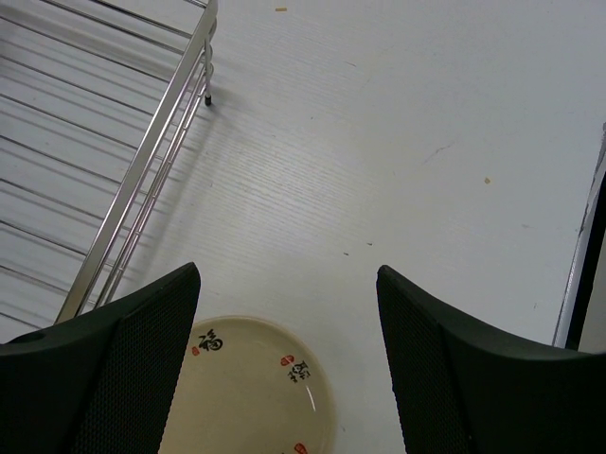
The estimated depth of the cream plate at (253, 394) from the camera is 29 cm.
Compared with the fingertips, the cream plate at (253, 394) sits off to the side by 3 cm left.
